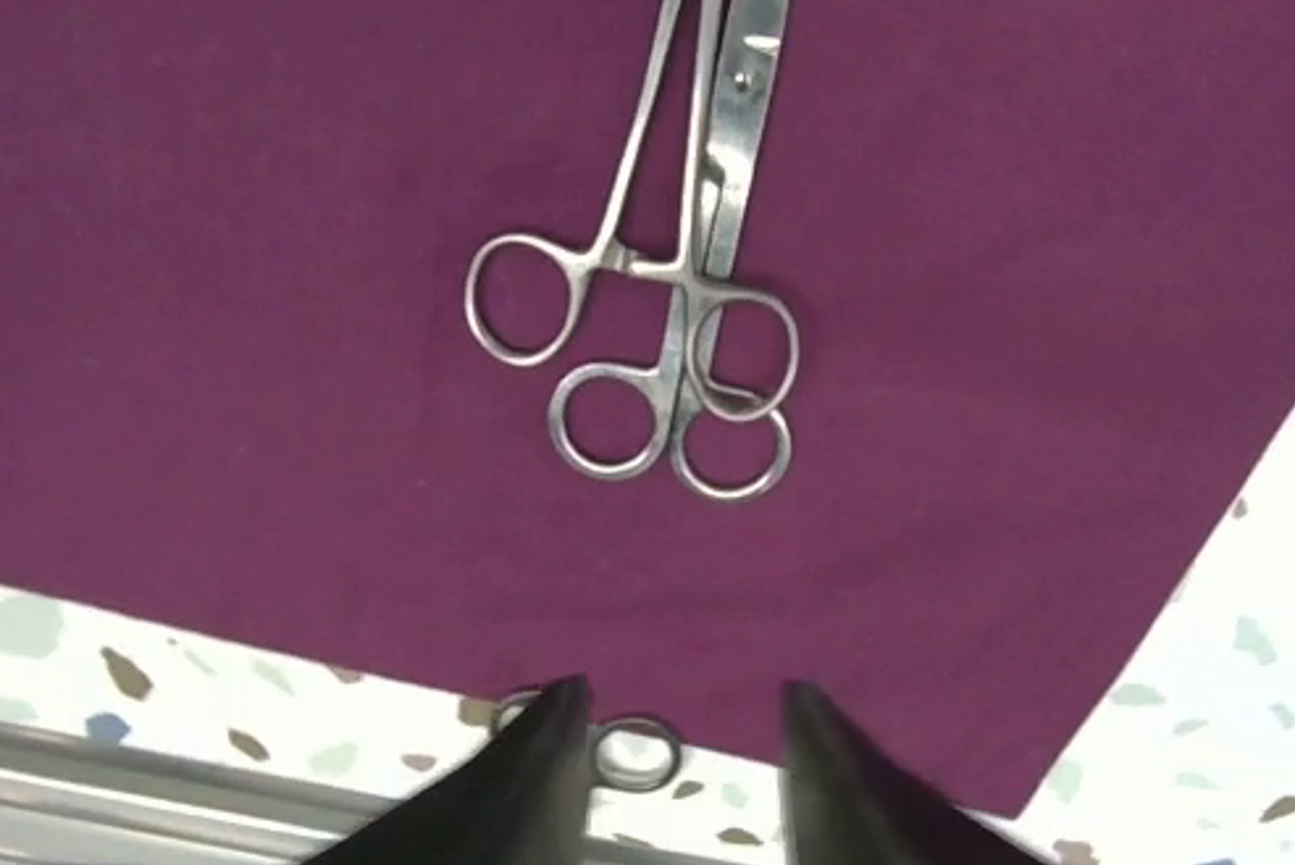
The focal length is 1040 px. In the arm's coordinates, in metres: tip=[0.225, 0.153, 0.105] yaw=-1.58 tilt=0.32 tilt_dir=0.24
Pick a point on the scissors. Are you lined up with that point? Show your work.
Scissors: pixel (736, 72)
Going straight down, the gripper lands at: (719, 422)
Error right in the image ≈ 0.003 m
Error up in the image ≈ 0.072 m
Image right, in the arm's axes = (cos(yaw), sin(yaw)) = (cos(-1.58), sin(-1.58)) = (-0.009, -1.000)
Image up, in the arm's axes = (-sin(yaw), cos(yaw)) = (1.000, -0.009)
Move = error right · image right + error up · image up = 0.003 · (-0.009, -1.000) + 0.072 · (1.000, -0.009) = (0.072, -0.004) m
New position = tip + move = (0.225, 0.153) + (0.072, -0.004) = (0.297, 0.149) m
Length of the move = √(0.072² + (-0.004)²) = 0.072 m
Lined up (within 0.02 m)? 0.072 ≥ 0.02, so no
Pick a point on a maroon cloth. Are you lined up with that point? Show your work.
Maroon cloth: pixel (172, 182)
Going straight down, the gripper lands at: (719, 422)
Error right in the image ≈ -0.110 m
Error up in the image ≈ 0.051 m
Image right, in the arm's axes = (cos(yaw), sin(yaw)) = (cos(-1.58), sin(-1.58)) = (-0.009, -1.000)
Image up, in the arm's axes = (-sin(yaw), cos(yaw)) = (1.000, -0.009)
Move = error right · image right + error up · image up = -0.110 · (-0.009, -1.000) + 0.051 · (1.000, -0.009) = (0.052, 0.110) m
New position = tip + move = (0.225, 0.153) + (0.052, 0.110) = (0.277, 0.263) m
Length of the move = √(0.052² + 0.110²) = 0.122 m
Lined up (within 0.02 m)? 0.122 ≥ 0.02, so no
